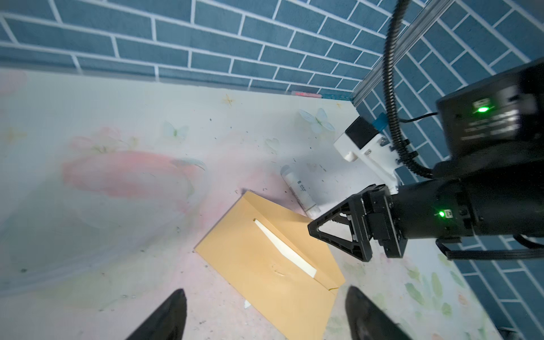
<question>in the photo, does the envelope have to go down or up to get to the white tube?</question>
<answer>Up.</answer>
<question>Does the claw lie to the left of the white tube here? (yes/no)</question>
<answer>Yes.</answer>
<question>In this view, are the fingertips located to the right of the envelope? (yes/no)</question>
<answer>No.</answer>
